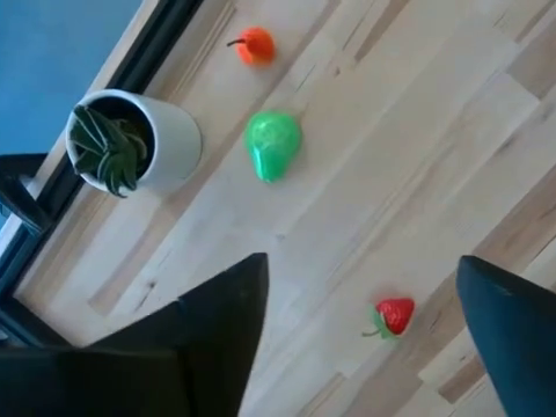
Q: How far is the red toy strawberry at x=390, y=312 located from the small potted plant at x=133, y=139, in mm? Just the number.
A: 246
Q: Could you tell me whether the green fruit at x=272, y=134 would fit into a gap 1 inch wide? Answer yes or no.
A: No
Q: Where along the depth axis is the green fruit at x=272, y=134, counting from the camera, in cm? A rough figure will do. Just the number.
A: 32
